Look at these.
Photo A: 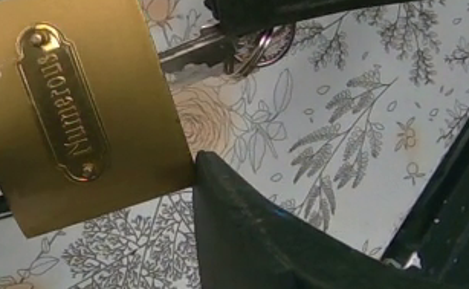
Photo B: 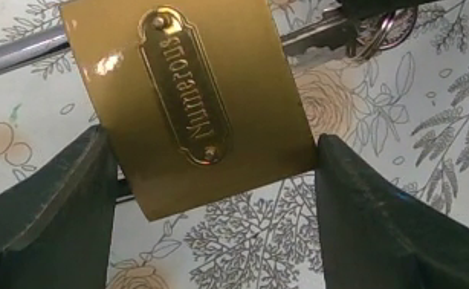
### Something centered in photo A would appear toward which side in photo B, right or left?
right

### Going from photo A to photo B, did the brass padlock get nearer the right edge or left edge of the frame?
right edge

